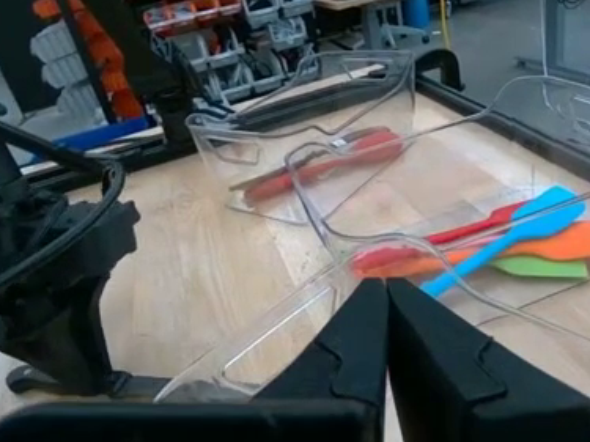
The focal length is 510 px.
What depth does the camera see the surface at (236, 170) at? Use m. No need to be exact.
0.58 m
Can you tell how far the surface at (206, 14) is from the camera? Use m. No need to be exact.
2.11 m
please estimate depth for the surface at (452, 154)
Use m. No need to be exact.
0.58 m
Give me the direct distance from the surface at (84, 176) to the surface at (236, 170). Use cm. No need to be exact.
28 cm
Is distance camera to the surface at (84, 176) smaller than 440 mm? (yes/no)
no
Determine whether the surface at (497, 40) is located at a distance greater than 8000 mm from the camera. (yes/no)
no
